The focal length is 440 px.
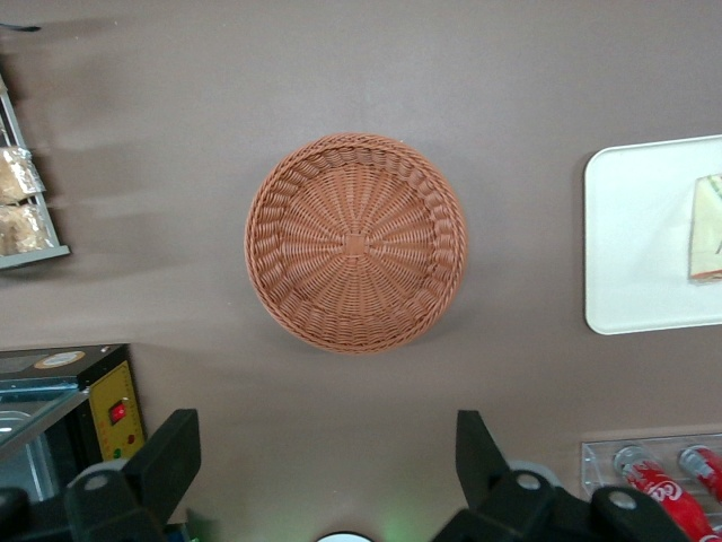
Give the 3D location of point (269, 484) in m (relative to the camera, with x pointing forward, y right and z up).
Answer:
(0.722, -0.157, -0.345)

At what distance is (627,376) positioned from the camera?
2.162 feet

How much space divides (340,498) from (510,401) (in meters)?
0.322

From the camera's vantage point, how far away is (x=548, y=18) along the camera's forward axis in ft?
1.832

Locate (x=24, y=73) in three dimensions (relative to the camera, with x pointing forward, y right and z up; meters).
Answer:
(0.595, -0.463, 0.276)

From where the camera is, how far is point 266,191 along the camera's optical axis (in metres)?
0.564

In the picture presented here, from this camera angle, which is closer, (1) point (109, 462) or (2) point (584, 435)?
(1) point (109, 462)

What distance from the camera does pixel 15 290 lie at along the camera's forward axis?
2.174ft

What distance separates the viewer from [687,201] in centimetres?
60.0

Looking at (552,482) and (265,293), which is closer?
(552,482)

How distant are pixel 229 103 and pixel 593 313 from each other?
0.597 m

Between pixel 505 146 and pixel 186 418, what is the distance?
1.856ft

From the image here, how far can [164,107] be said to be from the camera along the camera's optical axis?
1.964 feet

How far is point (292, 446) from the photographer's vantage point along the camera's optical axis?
70.6cm

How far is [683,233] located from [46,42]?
90.9 centimetres

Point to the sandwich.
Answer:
(707, 229)

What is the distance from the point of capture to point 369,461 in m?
0.706

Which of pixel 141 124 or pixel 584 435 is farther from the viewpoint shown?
pixel 584 435
